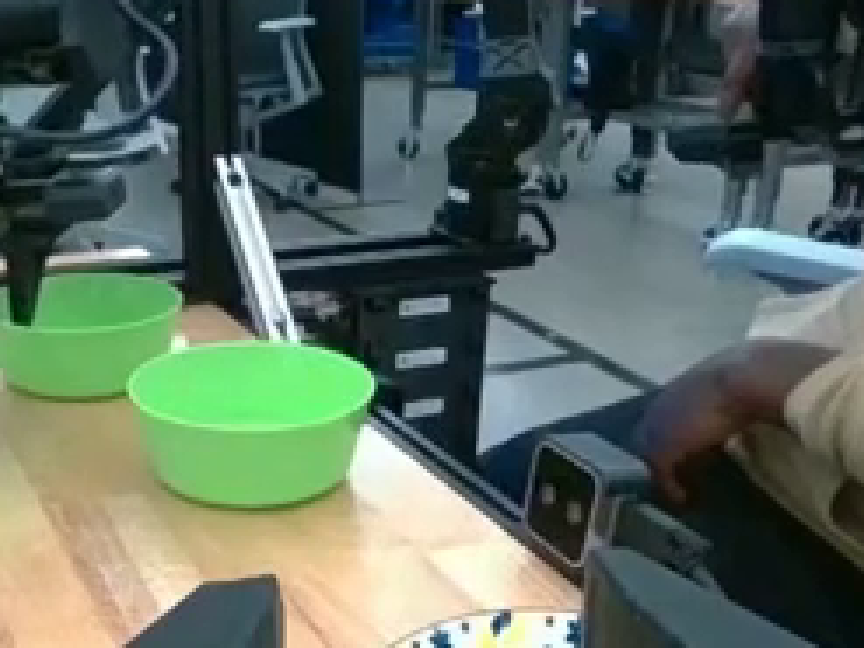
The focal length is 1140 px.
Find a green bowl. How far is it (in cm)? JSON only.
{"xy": [250, 446], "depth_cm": 50.3}
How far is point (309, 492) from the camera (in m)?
0.53
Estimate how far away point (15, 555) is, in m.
0.48
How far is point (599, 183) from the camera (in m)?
4.16
